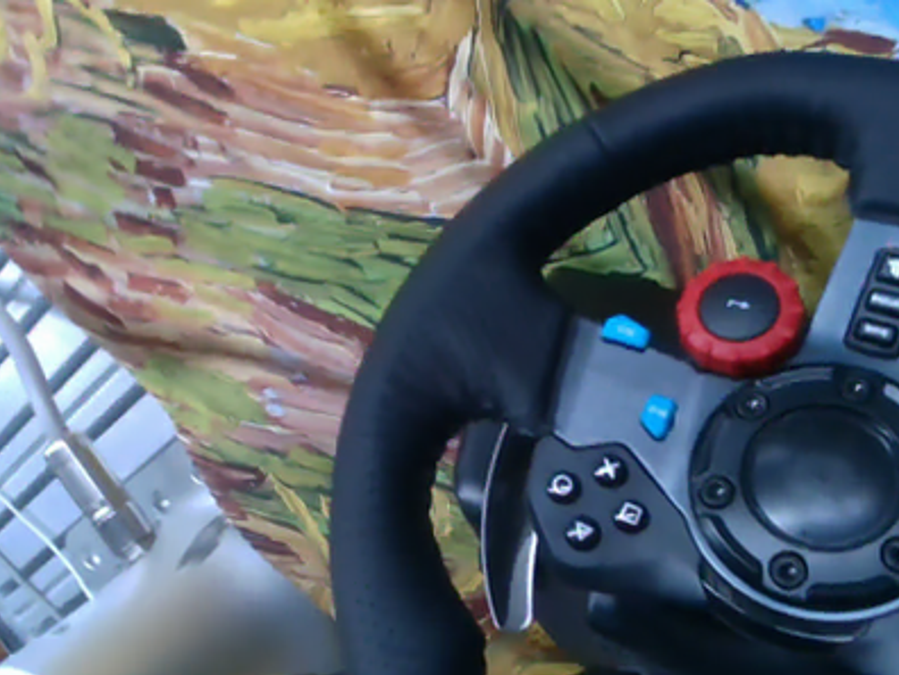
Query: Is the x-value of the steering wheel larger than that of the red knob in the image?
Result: Yes
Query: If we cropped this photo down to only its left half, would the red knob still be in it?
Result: No
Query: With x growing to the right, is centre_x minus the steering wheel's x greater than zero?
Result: No
